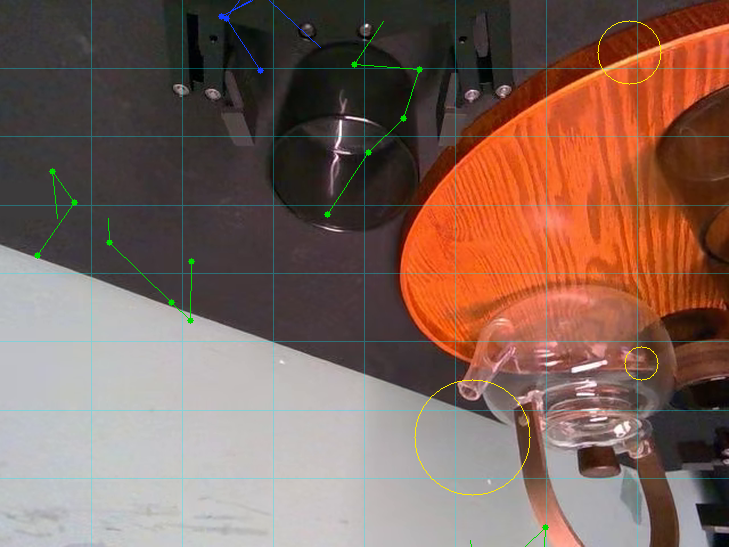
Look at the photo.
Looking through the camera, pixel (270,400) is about 41.8 centimetres away.
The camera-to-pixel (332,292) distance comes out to 36.5 centimetres.
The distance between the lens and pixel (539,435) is 28.8 centimetres.
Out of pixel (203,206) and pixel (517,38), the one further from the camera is pixel (203,206).
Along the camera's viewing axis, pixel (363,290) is 36.0 centimetres out.
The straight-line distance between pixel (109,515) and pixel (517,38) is 38.1 centimetres.
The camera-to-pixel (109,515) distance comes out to 30.6 centimetres.
